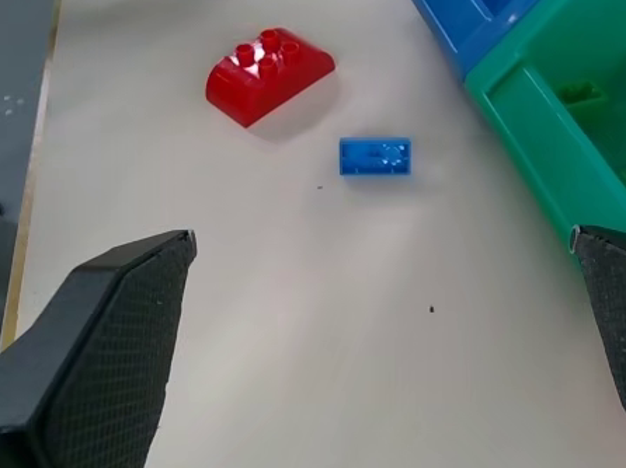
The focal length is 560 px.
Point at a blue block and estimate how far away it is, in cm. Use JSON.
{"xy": [378, 156], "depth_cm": 24.0}
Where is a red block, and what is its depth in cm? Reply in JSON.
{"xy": [270, 69], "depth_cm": 26.1}
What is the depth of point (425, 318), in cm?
20.5
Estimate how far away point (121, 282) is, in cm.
7.1
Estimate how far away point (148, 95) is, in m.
0.279
